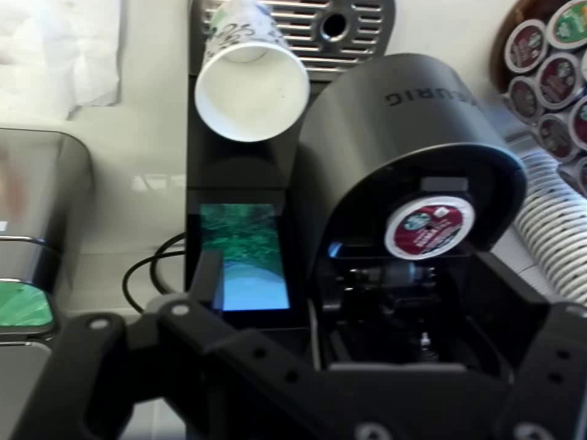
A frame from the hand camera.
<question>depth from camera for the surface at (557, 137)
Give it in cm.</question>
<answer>About 45.0 cm</answer>
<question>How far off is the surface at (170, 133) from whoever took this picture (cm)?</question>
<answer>About 53.9 cm</answer>
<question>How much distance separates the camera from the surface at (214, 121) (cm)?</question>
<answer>About 36.5 cm</answer>
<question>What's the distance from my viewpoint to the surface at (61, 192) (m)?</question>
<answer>About 0.470 m</answer>
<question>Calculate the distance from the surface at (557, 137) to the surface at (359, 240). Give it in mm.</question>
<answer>About 285 mm</answer>
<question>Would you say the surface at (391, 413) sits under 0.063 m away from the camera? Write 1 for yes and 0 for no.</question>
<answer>0</answer>
